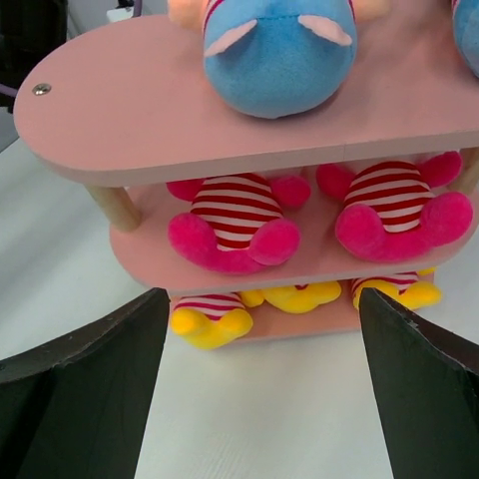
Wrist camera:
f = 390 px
If something were placed exactly halfway between the striped toy located at (x=391, y=220) and the yellow toy located at (x=300, y=298), would it appear to the left of the striped toy located at (x=391, y=220)? Yes.
Hauling the yellow toy located at (x=300, y=298) over to the striped toy located at (x=391, y=220), which side of the yellow toy located at (x=300, y=298) is the trailing side, right or left? Left.
If the image centre were the origin and the x-axis pointed right, would the striped shirt located at (x=391, y=187)'s x value be positive or negative? Positive.
In the picture, is moving to the striped shirt located at (x=391, y=187) from the centre a move away from or towards the left edge? Away from.
